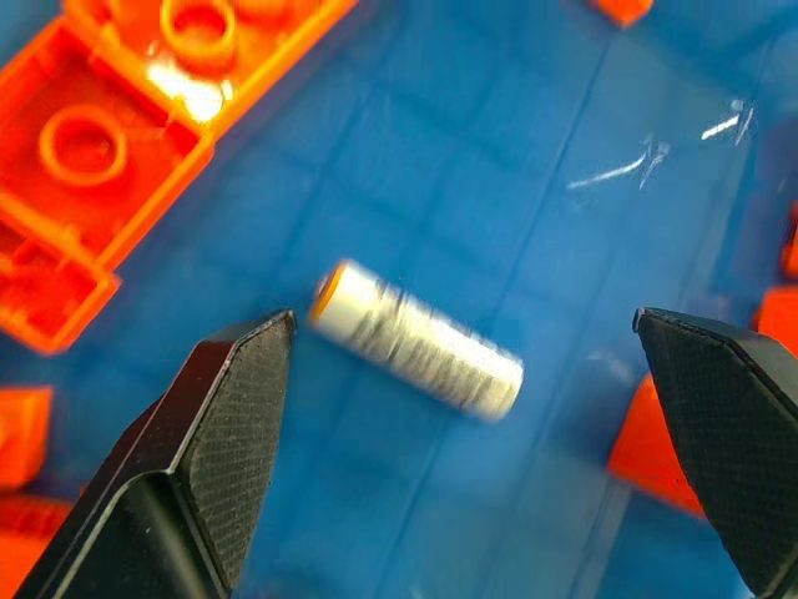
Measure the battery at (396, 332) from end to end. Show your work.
Physical size ≈ 5.2 cm
Edge pixels: (318, 287), (514, 401)
Size in the image = √((514 − 318)² + (401 − 287)²) = 227 px
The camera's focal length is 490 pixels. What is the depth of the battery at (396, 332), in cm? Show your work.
Depth = focal length × physical size ÷ size in the image = 490 × 5.2 ÷ 227 = 11.2 cm
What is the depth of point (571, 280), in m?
0.130
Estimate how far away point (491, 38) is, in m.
0.127
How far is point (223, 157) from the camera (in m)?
0.104
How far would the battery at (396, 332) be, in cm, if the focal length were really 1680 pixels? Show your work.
Depth = focal length × physical size ÷ size in the image = 1680 × 5.2 ÷ 227 = 38.5 cm
